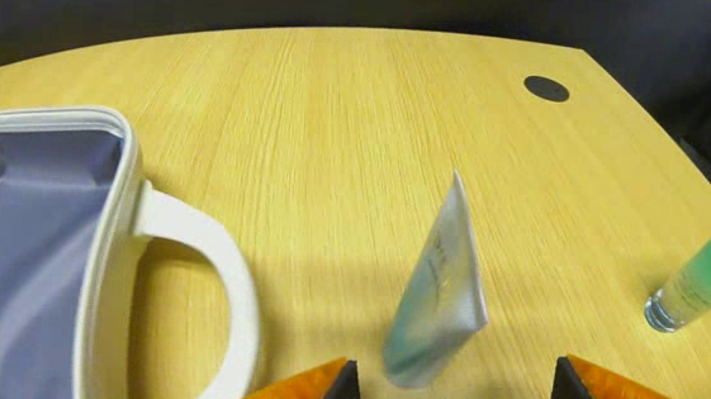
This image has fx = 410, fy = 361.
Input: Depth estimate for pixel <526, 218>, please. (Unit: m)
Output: 0.271 m
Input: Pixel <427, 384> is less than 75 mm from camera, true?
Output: no
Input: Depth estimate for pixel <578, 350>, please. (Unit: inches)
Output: 7.8 in
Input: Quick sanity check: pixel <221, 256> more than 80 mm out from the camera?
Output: yes
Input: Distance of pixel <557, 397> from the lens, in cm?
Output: 12.2 cm
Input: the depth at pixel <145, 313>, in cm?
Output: 20.7 cm
